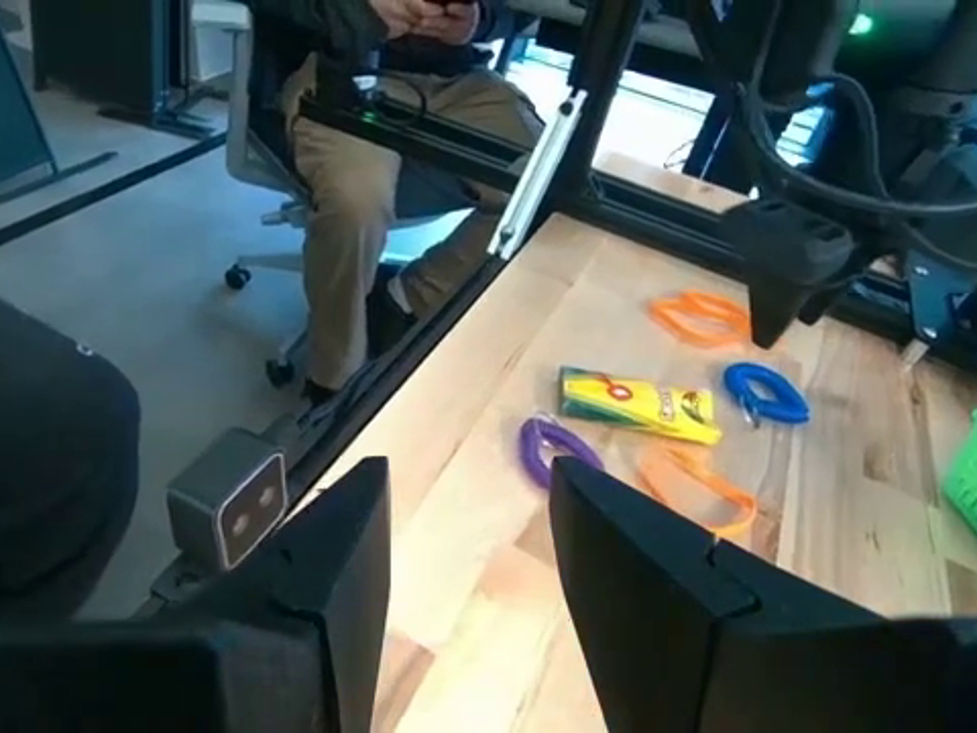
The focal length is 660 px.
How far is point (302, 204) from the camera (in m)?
1.297
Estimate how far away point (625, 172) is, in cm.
67.3
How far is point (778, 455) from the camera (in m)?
0.407
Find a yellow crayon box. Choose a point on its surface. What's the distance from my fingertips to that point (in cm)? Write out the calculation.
Where the fingertips would meet: pixel (485, 477), depth ~ 10.9 cm
Yellow crayon box: pixel (631, 404), depth ~ 39.7 cm
Forward = object depth - fingertip depth = 39.7 - 10.9 = 28.8 cm
Right of the fingertips ~ 11.6 cm
Down from the fingertips ~ 0.5 cm
Distance = sqrt(forward**2 + right**2 + down**2) = sqrt(28.8**2 + 11.6**2 + 0.5**2) = 31.1 cm
